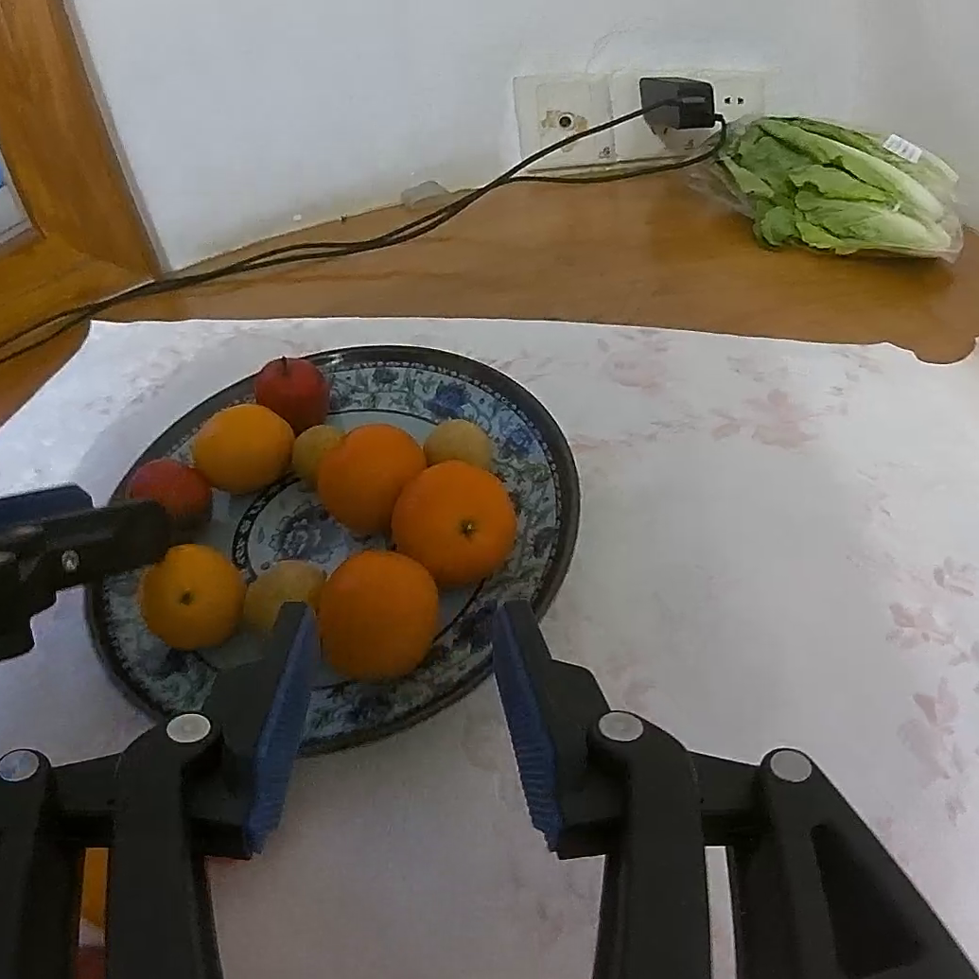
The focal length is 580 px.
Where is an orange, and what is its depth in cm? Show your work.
Position in the image: (452, 517)
Opposite edges: (411, 482), (502, 561)
Span in pixels = sqrt((502 - 411)**2 + (561 - 482)**2) = 121 px
Real span ~ 3.4 cm
Depth = focal length * real span / span in pixels = 580 * 3.4 / 121 = 16.3 cm
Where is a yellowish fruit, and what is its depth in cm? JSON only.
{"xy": [289, 582], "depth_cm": 16.0}
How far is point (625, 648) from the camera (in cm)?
15.3
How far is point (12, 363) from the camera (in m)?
0.417
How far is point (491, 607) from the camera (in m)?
0.162
